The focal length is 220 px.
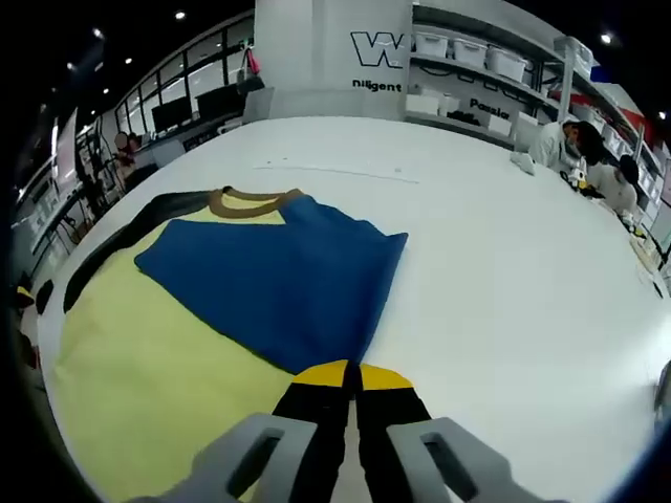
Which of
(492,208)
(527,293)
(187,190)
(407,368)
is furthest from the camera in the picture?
(187,190)

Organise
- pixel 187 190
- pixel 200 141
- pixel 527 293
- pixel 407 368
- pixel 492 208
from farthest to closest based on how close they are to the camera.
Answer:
pixel 200 141
pixel 187 190
pixel 492 208
pixel 527 293
pixel 407 368

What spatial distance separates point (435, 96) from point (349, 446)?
2.11 meters

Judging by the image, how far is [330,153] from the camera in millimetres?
390

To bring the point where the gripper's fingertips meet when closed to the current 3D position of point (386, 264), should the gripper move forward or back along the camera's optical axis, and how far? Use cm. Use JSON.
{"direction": "forward", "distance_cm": 4.1}

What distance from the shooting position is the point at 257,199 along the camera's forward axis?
0.26 meters

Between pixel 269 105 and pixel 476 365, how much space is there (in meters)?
2.21

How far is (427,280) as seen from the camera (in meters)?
0.17

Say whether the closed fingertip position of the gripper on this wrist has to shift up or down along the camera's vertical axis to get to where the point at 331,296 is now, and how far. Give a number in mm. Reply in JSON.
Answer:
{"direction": "up", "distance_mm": 32}

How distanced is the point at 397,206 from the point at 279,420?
240 mm

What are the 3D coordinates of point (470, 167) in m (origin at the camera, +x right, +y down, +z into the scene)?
(0.259, -0.201, 0.384)

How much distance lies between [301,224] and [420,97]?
183.4cm

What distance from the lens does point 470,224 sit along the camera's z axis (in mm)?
230

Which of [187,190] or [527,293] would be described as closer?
[527,293]

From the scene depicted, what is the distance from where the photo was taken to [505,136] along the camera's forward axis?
1335 mm

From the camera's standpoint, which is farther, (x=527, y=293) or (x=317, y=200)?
(x=317, y=200)

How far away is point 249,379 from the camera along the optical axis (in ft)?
0.35

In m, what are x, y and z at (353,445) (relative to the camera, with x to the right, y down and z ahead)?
(0.003, 0.099, 0.089)

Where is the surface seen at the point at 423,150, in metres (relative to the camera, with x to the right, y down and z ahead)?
(0.171, -0.252, 0.433)

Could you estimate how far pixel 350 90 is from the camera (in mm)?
774

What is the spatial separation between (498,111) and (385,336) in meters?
2.72

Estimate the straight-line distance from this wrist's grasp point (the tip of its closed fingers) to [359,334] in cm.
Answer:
1.2

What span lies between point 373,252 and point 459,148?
0.53 meters

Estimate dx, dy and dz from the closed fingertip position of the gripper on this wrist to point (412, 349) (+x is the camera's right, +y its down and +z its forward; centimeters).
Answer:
(3.1, 0.1, 0.4)

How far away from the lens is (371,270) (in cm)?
16.7

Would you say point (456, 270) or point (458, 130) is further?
point (458, 130)

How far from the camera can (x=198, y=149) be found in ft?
1.82
